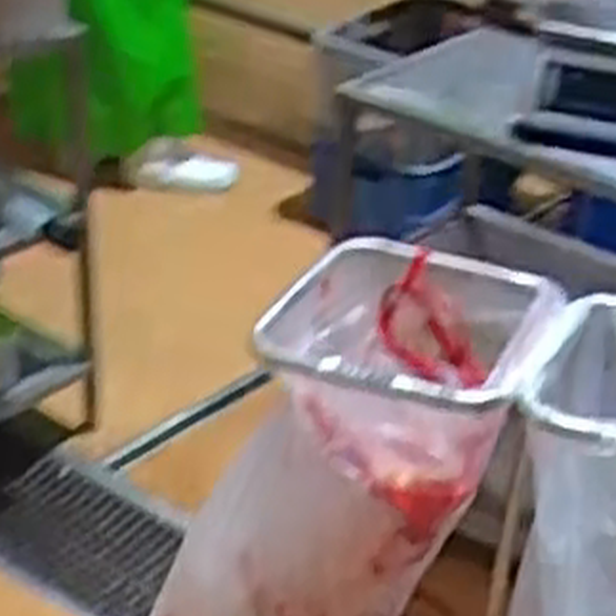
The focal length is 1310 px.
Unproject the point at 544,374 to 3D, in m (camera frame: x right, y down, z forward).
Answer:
(0.250, 0.070, 1.362)

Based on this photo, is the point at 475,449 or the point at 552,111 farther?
the point at 552,111

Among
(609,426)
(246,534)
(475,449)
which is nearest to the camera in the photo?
(609,426)

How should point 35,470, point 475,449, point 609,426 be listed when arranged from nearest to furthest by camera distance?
1. point 609,426
2. point 475,449
3. point 35,470

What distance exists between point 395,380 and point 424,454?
14.2 cm

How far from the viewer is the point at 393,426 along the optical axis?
143.4 cm

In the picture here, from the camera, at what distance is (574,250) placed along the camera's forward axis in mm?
2121

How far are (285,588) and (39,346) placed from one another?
0.76 m

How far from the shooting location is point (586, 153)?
1.76 metres

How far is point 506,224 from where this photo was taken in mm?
2309

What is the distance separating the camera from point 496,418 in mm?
1375

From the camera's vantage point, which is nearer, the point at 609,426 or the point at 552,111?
the point at 609,426

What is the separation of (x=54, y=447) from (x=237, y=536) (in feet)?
2.70

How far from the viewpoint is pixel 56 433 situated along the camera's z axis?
2.35 metres

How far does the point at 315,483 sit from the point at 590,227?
147.6cm

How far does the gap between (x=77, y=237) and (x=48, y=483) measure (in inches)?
17.73

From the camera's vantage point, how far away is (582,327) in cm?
146.9

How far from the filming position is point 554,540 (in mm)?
1392

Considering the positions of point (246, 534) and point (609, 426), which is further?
point (246, 534)

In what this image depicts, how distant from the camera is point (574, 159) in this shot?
1778mm

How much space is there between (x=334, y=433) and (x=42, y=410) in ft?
3.23

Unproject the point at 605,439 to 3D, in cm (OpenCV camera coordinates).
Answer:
(29.3, 12.9, 126.4)

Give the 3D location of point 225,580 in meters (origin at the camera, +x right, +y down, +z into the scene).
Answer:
(-0.102, 0.341, 1.632)
